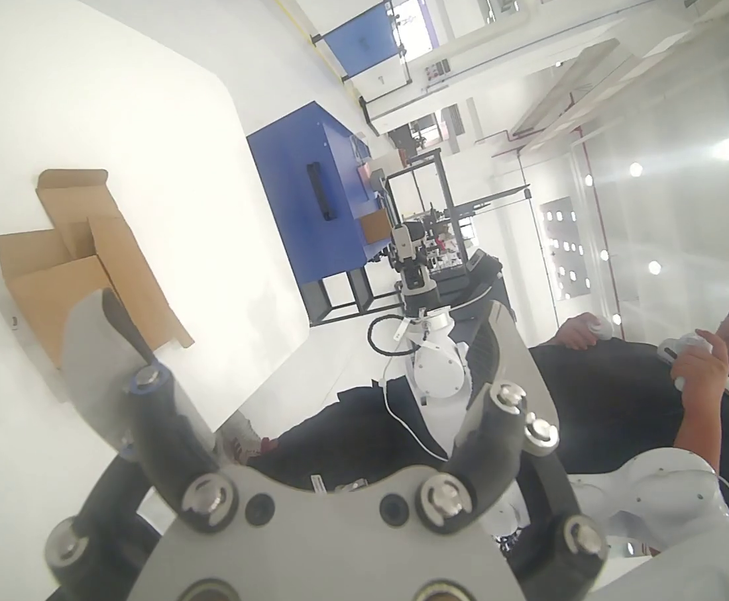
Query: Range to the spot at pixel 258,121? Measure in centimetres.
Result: 221 centimetres
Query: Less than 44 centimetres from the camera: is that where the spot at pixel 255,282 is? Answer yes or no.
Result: no
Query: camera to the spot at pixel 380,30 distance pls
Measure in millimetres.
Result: 4274 millimetres
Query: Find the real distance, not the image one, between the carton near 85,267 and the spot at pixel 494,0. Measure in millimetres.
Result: 7536 millimetres
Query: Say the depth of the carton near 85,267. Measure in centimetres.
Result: 27 centimetres
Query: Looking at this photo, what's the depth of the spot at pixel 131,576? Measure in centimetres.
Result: 6 centimetres
